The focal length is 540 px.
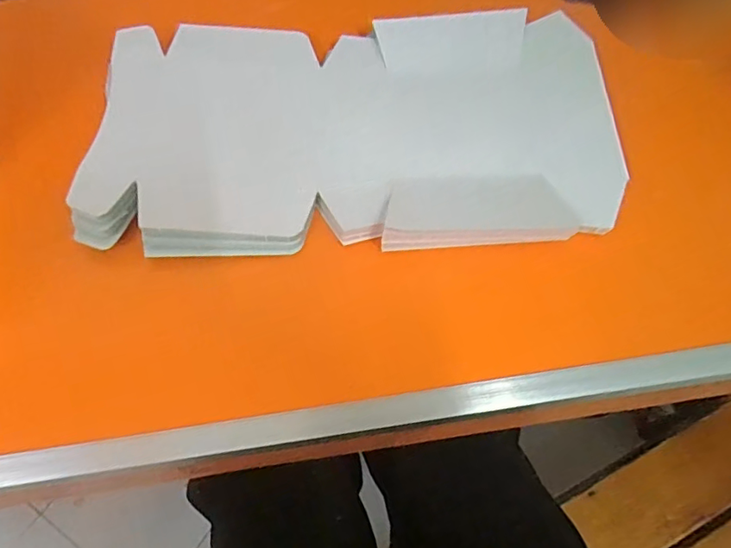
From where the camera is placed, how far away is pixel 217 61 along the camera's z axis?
374 millimetres

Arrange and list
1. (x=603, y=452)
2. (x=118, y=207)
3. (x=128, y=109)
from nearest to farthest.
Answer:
(x=118, y=207), (x=128, y=109), (x=603, y=452)

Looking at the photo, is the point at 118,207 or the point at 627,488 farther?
the point at 627,488

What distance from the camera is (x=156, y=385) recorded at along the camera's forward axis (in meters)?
0.35

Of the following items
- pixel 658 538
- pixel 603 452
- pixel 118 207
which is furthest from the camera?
pixel 603 452

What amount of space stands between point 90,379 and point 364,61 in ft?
0.94

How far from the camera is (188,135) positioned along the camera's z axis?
340 millimetres

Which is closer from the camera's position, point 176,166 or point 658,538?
point 176,166

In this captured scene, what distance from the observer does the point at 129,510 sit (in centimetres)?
102.5

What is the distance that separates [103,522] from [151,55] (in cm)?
98.2

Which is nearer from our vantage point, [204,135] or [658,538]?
[204,135]

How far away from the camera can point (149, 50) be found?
371mm

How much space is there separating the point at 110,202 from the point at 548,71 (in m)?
0.29

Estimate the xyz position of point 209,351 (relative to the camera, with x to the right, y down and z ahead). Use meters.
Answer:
(-0.107, 0.053, 0.359)

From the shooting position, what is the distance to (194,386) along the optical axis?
1.168ft

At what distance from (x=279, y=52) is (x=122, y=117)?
0.397 ft

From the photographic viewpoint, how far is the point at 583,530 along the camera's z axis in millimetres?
678

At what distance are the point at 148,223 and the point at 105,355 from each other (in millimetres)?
102

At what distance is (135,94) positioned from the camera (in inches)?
13.55

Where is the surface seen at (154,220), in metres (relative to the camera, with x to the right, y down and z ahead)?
(-0.122, -0.031, 0.304)

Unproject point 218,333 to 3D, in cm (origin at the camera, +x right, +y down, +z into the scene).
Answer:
(-10.1, 4.1, 36.2)

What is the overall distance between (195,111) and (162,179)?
0.196 feet

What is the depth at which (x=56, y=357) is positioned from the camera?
32.9 centimetres
